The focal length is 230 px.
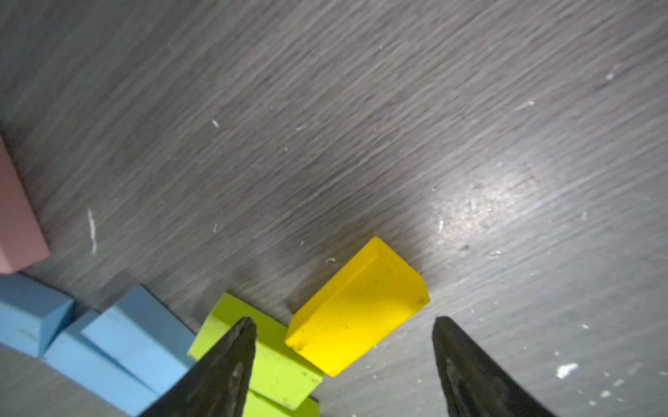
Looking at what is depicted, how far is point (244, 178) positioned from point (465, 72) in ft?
0.286

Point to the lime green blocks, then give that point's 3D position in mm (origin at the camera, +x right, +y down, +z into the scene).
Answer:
[260, 346], at (-35, 61, 104)

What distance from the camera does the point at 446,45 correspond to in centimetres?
7.5

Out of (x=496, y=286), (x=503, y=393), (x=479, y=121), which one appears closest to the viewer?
(x=503, y=393)

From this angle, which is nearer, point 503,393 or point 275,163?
point 503,393

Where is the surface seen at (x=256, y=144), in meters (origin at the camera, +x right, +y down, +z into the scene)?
(-0.032, -0.020, 0.089)

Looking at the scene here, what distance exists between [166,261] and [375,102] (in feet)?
0.372

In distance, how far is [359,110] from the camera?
0.083 meters

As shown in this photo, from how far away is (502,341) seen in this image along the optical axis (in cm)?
11.2

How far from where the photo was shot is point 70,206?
10.2cm

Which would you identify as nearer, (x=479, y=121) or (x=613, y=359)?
(x=479, y=121)

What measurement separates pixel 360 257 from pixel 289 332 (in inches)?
1.83

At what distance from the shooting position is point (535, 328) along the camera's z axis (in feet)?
0.355

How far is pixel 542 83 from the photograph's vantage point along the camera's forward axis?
7.7cm

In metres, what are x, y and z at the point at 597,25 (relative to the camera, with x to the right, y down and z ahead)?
(0.079, -0.050, 0.071)

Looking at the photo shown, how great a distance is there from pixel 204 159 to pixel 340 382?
12.6 cm

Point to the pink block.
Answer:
(17,224)

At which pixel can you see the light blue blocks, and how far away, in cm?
[134, 336], 10.7 cm

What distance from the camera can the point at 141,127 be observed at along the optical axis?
90 millimetres

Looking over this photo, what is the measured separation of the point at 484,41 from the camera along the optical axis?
7.4 centimetres

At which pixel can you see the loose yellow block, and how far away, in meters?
(358, 307), 0.093 meters
